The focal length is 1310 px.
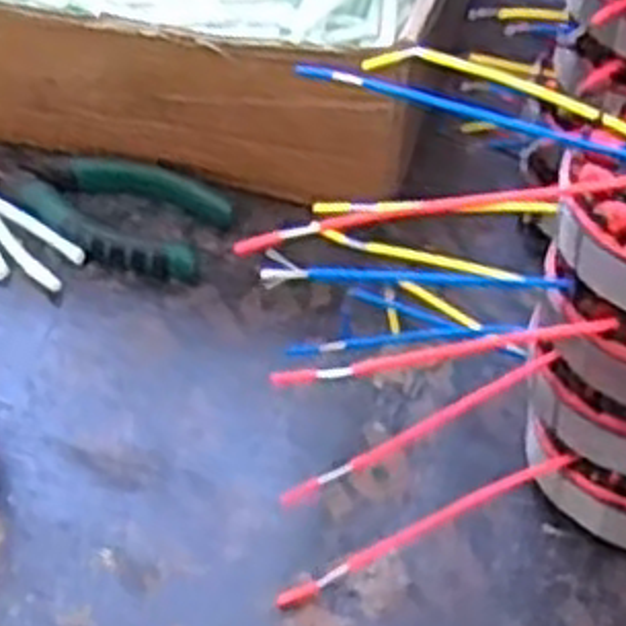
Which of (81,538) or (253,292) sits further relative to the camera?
(253,292)

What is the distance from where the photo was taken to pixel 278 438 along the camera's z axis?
1.568 ft

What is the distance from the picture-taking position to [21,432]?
48.0cm

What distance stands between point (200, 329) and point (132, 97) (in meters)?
0.10

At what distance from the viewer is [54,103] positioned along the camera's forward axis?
1.802 feet

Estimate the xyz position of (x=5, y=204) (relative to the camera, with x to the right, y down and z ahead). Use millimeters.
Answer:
(-130, -46, 549)

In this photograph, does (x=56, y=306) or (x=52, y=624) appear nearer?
(x=52, y=624)

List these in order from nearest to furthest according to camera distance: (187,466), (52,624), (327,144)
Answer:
(52,624)
(187,466)
(327,144)

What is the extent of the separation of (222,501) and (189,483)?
0.047ft

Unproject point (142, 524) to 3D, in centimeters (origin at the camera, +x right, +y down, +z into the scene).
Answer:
(-5.9, 7.3, 45.1)

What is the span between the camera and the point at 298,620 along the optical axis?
42.7 cm

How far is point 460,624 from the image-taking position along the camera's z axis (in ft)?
1.40

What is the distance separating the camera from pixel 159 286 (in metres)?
0.53

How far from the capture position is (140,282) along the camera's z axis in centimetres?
52.9

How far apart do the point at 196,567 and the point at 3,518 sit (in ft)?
0.23

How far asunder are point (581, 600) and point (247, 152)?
0.22 m

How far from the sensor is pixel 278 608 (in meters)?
0.43

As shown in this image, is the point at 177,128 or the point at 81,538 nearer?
the point at 81,538

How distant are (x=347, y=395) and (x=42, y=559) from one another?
0.13m

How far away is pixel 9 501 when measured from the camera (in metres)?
0.46

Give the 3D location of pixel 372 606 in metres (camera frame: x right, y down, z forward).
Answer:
(0.019, 0.095, 0.430)

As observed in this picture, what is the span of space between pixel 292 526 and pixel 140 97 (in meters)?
0.20

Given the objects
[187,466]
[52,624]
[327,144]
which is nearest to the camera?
[52,624]
